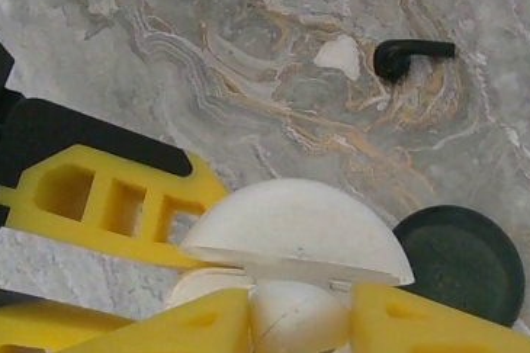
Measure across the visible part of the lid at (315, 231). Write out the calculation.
Actual span ≈ 3.9 cm
Edges: (198, 221), (395, 238)
Span in pixels = sqrt((395 - 198)^2 + (238 - 221)^2) = 198 px
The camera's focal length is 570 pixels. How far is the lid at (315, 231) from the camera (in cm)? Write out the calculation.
Depth = focal length * actual span / span in pixels = 570 * 3.9 / 198 = 11.2 cm
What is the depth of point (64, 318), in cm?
11.4
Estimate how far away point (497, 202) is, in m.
0.209
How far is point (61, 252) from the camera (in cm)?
25.9
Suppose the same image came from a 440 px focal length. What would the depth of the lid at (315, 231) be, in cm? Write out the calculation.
Depth = focal length * actual span / span in pixels = 440 * 3.9 / 198 = 8.7 cm
